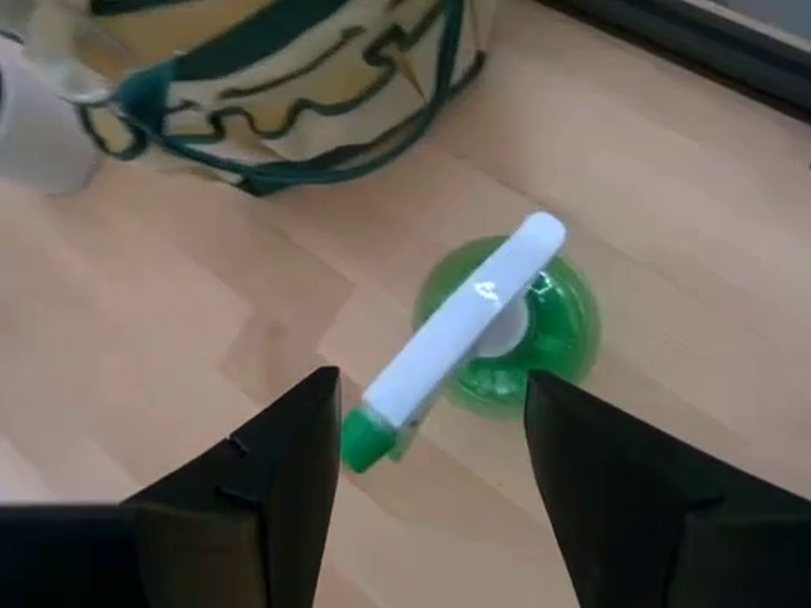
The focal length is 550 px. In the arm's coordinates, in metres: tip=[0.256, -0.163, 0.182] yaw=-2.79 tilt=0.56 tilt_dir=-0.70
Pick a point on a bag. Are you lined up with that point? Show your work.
Bag: at (271, 93)
Spot straight below the gripper: (513, 378)
Error right in the image ≈ -0.088 m
Error up in the image ≈ 0.117 m
Image right, in the arm's axes = (cos(yaw), sin(yaw)) = (cos(-2.79), sin(-2.79)) = (-0.939, -0.344)
Image up, in the arm's axes = (-sin(yaw), cos(yaw)) = (0.344, -0.939)
Move = error right × image right + error up × image up = -0.088 × (-0.939, -0.344) + 0.117 × (0.344, -0.939) = (0.123, -0.080) m
Goal = tip + move = (0.256, -0.163) + (0.123, -0.080) = (0.379, -0.243) m
Distance to move = √(0.123² + (-0.080)²) = 0.147 m
Lined up (within 0.02 m)? 0.147 ≥ 0.02, so no
